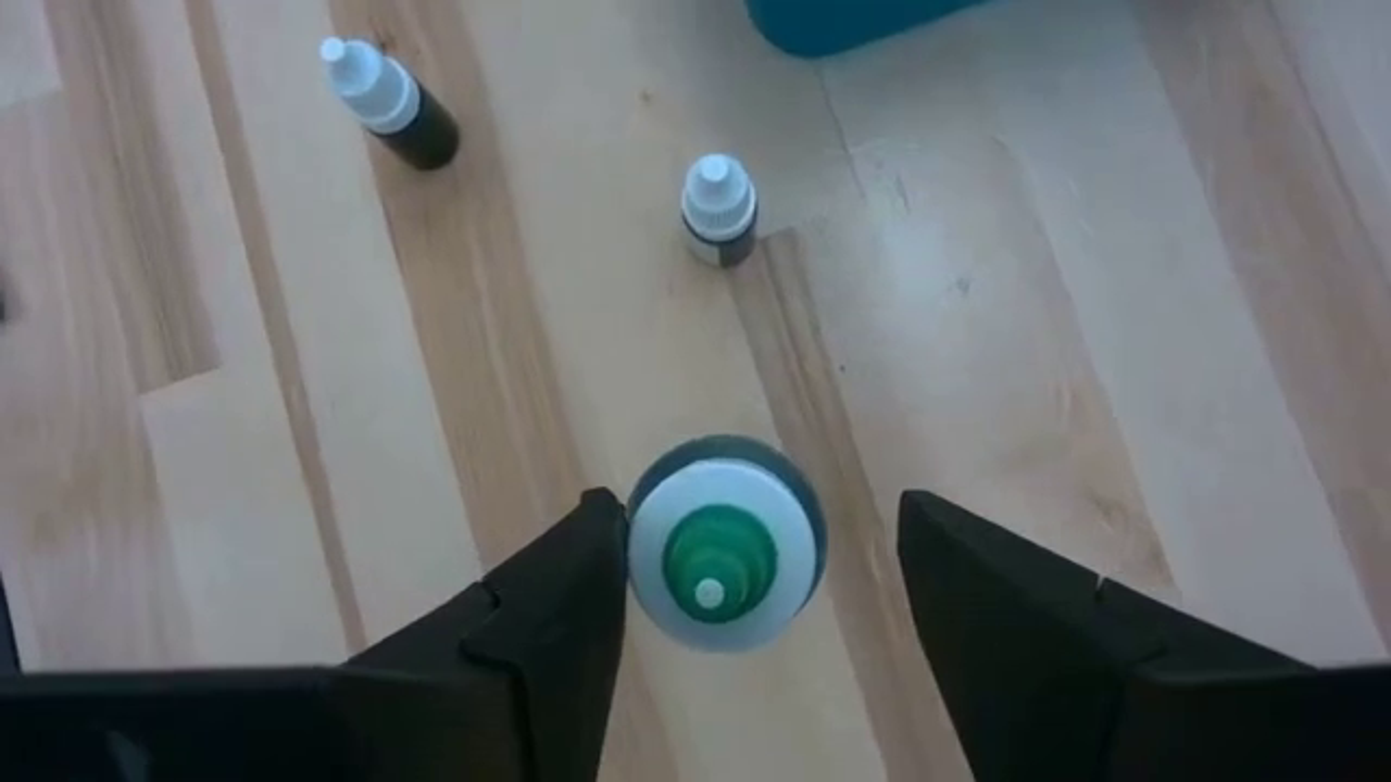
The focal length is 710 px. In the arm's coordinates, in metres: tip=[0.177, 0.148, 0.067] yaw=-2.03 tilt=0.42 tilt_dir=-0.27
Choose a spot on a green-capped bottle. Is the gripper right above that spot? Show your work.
Green-capped bottle: pixel (722, 546)
Spot straight below the gripper: (766, 515)
Gap right in the picture: about -0.006 m
Gap up in the picture: about -0.003 m
Picture right, in the arm's axes = (cos(yaw), sin(yaw)) = (cos(-2.03), sin(-2.03)) = (-0.443, -0.896)
Picture up, in the arm's axes = (-sin(yaw), cos(yaw)) = (0.896, -0.443)
Move = gap right * picture right + gap up * picture up = -0.006 * (-0.443, -0.896) + (-0.003) * (0.896, -0.443) = (0.000, 0.007) m
Target = tip + move = (0.177, 0.148) + (0.000, 0.007) = (0.177, 0.155) m
Length of the move = sqrt(0.000^2 + 0.007^2) = 0.007 m
Lined up (within 0.02 m)? 0.007 < 0.02, so yes
